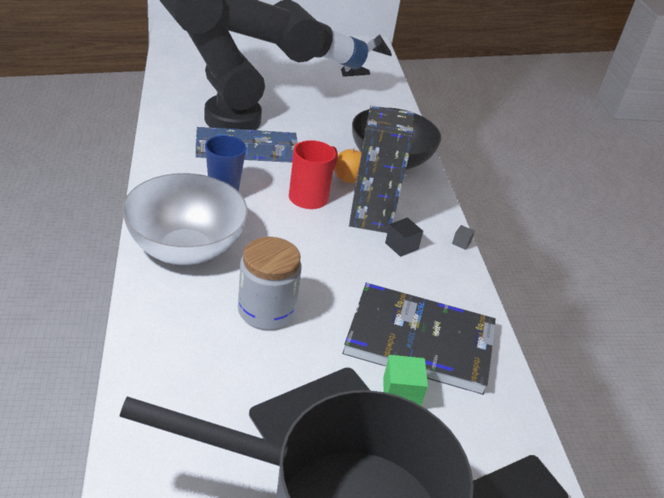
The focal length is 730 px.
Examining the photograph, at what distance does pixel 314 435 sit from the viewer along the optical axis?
832 mm

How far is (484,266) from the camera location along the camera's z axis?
47.41 inches

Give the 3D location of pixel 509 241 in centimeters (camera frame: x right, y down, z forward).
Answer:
(67.3, -2.7, 276.6)

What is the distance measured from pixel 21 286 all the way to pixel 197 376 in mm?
1526

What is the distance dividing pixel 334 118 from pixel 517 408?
2.506ft

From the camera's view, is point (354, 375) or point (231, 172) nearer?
point (354, 375)

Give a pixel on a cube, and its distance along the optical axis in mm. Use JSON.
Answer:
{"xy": [463, 236], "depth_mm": 1218}

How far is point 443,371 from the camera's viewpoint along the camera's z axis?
0.986m

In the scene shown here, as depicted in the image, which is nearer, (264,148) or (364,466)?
(364,466)

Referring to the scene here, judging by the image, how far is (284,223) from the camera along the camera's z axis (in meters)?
1.221

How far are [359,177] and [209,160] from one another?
0.245 meters

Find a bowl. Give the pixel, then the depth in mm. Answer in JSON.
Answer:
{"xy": [184, 217], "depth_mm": 1178}

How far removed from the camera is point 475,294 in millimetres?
1147

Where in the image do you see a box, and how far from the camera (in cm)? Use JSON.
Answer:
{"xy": [255, 143], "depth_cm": 133.0}

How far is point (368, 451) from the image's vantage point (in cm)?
88.5

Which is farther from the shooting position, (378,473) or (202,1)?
(202,1)

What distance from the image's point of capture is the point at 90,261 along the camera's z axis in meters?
2.381

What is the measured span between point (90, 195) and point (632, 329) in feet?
6.456

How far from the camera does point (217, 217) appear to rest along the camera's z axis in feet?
3.849

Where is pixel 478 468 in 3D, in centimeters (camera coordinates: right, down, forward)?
(18.1, 27.1, 89.7)
